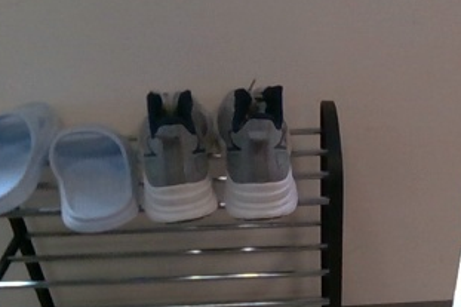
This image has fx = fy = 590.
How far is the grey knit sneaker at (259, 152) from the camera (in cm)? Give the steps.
Actual size ≈ 7.3 cm
Endpoints: (226, 155), (288, 150)
Apparent size = √((288 − 226)² + (155 − 150)²) = 62 px
Distance from the camera = focal length × actual size ÷ apparent size = 590 × 7.3 ÷ 62 = 69.5 cm
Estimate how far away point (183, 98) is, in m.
0.732
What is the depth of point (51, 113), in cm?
76.6
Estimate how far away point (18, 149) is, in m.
0.720
